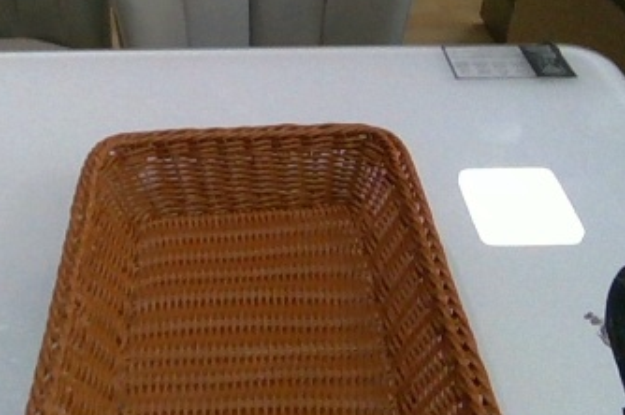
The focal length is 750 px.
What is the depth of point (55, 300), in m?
0.447
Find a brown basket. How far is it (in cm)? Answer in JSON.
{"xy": [261, 380], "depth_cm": 46.4}
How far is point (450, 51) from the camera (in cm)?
84.3
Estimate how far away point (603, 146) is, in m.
0.698
